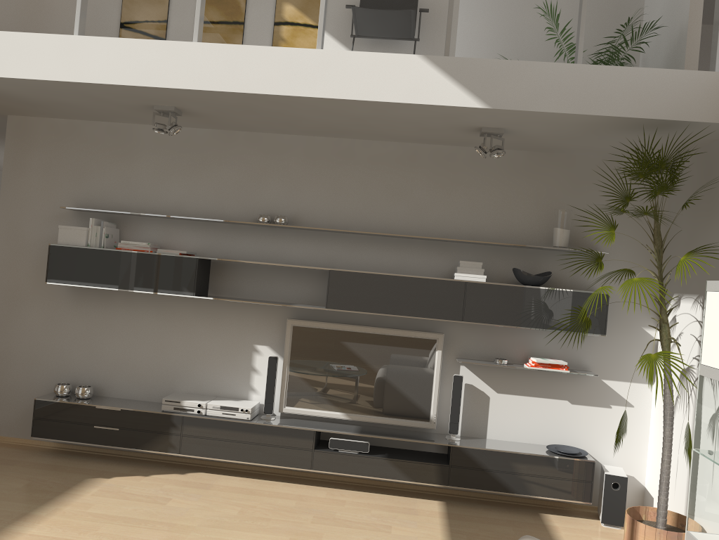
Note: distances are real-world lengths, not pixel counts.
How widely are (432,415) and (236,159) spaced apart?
2.54m

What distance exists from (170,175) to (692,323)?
13.2ft

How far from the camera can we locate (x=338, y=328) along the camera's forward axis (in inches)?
190

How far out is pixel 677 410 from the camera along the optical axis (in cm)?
426

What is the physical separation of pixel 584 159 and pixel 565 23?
1866 millimetres

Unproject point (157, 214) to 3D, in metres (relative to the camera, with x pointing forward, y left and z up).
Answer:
(4.86, 1.58, 0.43)

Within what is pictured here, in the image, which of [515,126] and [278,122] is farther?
[278,122]

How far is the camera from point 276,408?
16.3 ft

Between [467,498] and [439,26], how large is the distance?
144 inches

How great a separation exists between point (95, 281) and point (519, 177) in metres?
3.37

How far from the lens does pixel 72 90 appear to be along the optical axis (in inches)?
166

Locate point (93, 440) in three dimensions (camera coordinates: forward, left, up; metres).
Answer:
(4.77, 2.04, -1.30)

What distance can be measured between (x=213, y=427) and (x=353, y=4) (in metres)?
3.47

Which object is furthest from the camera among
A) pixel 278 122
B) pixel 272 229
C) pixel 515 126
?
pixel 272 229

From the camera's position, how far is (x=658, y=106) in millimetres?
3673

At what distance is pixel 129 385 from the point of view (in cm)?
506

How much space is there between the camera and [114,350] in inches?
200

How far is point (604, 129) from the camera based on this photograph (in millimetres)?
4006

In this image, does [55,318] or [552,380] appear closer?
[552,380]

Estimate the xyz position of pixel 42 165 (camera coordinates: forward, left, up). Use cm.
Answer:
(516, 263, 86)

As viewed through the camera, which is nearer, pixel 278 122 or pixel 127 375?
pixel 278 122

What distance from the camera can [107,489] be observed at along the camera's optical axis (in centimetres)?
431

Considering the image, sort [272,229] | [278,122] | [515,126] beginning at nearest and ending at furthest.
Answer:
[515,126] → [278,122] → [272,229]
